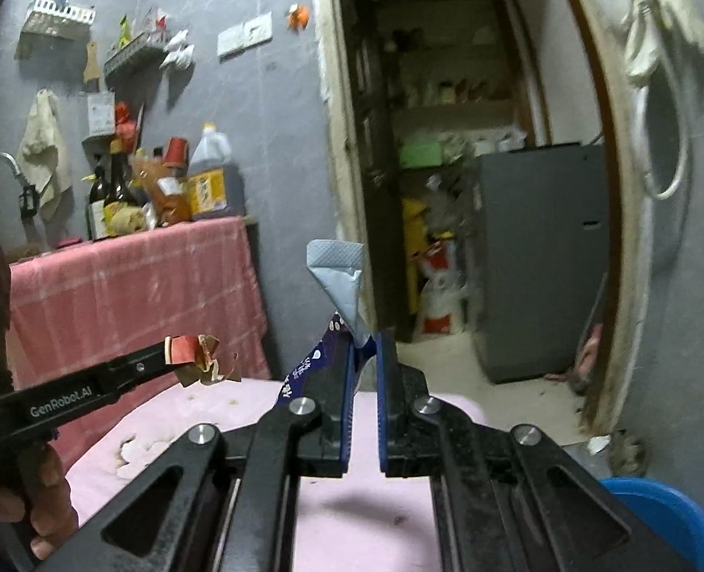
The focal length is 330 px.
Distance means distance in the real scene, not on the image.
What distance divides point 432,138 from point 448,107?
0.23m

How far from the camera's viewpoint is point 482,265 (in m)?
1.09

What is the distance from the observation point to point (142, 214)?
23.93 inches

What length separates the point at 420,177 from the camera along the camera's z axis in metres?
1.61

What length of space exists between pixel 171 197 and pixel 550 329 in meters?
1.24

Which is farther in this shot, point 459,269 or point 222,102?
point 459,269

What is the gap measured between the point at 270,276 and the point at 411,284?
98.6 cm

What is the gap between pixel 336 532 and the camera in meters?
0.20

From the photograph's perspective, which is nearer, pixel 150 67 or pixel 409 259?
pixel 150 67

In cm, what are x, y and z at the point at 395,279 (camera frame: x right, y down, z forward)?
(20.5, -3.1, 153.7)

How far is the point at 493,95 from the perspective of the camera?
60.63 inches

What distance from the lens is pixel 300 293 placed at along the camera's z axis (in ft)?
2.58

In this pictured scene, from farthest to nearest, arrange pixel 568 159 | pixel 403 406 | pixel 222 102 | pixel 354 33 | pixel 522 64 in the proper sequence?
pixel 522 64 → pixel 354 33 → pixel 568 159 → pixel 222 102 → pixel 403 406

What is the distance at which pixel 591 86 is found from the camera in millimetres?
780

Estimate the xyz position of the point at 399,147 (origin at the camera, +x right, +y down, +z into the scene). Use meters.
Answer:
(0.267, -0.788, 1.715)

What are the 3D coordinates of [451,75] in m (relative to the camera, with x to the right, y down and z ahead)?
(0.597, -1.258, 1.588)

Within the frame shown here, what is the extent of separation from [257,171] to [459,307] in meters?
1.24

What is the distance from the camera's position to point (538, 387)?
1.03 metres

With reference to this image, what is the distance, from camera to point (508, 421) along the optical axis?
0.92 m

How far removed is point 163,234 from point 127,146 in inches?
23.44

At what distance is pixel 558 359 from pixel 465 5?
6.815 feet

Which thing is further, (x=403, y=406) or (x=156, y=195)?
(x=156, y=195)

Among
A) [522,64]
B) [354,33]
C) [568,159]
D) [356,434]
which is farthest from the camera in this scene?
[522,64]
